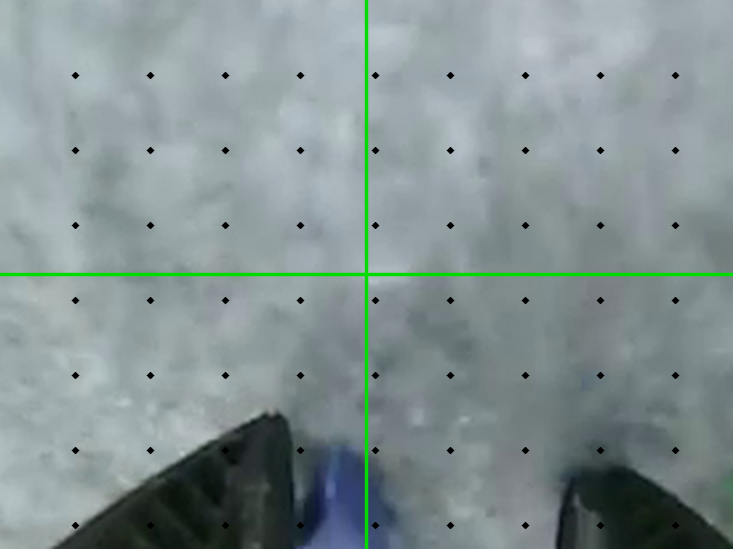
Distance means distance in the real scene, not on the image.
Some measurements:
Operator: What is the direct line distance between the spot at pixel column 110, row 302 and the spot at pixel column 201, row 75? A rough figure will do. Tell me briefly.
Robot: Roughly 3 cm.
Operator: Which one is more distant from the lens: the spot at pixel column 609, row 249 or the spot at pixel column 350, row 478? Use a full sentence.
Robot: The spot at pixel column 350, row 478 is the more distant one.
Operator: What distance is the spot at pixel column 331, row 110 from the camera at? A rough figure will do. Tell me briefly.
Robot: Depth: 10 cm.
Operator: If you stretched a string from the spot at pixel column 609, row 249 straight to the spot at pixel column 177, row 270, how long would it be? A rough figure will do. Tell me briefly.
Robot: 4 cm or so.
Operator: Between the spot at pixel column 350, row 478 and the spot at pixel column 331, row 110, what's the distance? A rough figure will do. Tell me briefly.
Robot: roughly 4 cm
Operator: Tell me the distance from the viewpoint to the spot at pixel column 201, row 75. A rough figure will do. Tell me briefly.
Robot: The depth is 10 cm.
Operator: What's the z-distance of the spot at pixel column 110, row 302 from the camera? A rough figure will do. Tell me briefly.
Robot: The depth is 12 cm.
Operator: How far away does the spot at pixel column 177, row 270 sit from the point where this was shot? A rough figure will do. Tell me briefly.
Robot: Approximately 12 cm.
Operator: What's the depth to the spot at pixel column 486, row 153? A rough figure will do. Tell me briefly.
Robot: It's about 10 cm away.
